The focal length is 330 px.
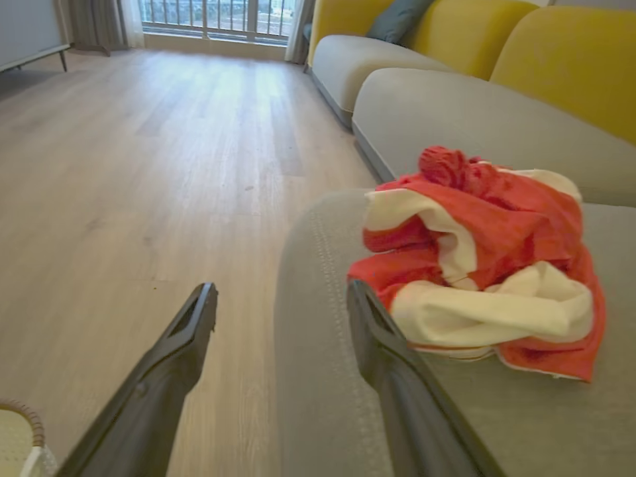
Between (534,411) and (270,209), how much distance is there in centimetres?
92.1

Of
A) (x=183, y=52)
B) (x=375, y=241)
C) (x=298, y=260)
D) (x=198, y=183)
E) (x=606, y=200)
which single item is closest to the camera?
(x=375, y=241)

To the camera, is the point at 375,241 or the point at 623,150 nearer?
the point at 375,241

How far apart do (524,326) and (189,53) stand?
3658 millimetres

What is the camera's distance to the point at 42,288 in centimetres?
66.3

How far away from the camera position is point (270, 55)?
339.9 centimetres

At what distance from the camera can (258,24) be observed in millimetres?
3463

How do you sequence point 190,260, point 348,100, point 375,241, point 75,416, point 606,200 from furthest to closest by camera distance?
1. point 348,100
2. point 190,260
3. point 606,200
4. point 75,416
5. point 375,241

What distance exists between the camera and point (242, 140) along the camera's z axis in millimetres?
1507

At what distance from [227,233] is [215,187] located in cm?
27.7

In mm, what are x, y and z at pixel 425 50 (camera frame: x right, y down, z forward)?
(660, -1165, 2098)

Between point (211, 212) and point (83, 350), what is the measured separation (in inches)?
20.95

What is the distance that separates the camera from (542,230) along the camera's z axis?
246mm

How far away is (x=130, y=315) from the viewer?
652mm

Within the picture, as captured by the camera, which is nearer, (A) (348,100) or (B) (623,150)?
(B) (623,150)

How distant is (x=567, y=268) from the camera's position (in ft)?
0.85

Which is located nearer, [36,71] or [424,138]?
[424,138]

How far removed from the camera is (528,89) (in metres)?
1.42

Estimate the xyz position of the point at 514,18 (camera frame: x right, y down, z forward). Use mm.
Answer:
(897, -1010, 1576)

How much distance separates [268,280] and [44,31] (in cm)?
217.1

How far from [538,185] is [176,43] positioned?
12.586 feet

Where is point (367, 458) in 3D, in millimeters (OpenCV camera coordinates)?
(30, 137, 206)

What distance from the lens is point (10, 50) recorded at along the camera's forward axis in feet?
4.74
